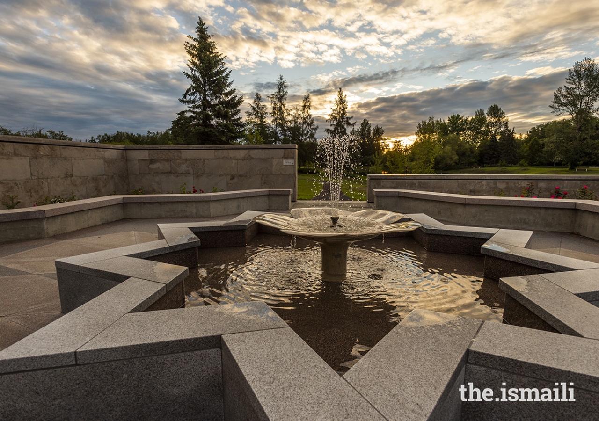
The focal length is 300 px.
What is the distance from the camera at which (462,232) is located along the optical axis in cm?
569

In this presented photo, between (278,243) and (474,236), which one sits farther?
(278,243)

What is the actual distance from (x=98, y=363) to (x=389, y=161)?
37719 millimetres

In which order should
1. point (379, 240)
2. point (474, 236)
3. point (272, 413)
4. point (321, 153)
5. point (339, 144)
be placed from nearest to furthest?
point (272, 413), point (474, 236), point (379, 240), point (339, 144), point (321, 153)

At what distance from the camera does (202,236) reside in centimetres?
630

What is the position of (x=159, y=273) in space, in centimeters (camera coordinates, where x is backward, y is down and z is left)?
(-359, 75, 167)

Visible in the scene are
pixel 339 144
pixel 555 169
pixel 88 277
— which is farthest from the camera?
pixel 555 169

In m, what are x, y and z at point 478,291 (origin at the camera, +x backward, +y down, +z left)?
(-4.21, 1.13, -2.51)

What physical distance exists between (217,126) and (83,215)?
2620cm

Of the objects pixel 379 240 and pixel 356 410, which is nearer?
pixel 356 410

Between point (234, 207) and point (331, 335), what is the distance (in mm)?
7802

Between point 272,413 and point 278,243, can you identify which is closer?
point 272,413

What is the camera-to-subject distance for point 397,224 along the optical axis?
5055 millimetres

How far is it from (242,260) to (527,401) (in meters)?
4.41

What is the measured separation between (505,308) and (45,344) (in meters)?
4.34

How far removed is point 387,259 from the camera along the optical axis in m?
5.52

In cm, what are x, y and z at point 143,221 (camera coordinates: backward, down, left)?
(-884, 34, 457)

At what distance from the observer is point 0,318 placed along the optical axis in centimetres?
328

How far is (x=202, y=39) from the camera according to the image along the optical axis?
31.8 m

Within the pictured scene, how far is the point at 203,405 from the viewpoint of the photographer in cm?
229

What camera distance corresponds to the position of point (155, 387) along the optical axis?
218 centimetres

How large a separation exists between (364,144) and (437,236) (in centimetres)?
5051

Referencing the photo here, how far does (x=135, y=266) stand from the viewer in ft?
12.5
